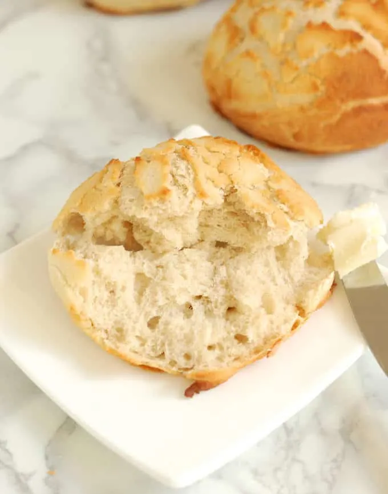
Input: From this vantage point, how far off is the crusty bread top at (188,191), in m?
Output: ~0.34 m
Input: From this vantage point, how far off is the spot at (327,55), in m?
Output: ~0.40 m
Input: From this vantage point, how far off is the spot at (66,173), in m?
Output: ~0.43 m
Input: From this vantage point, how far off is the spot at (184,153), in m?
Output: ~0.35 m
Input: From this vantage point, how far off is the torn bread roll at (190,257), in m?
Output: ~0.35 m
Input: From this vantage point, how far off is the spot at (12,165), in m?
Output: ~0.44 m
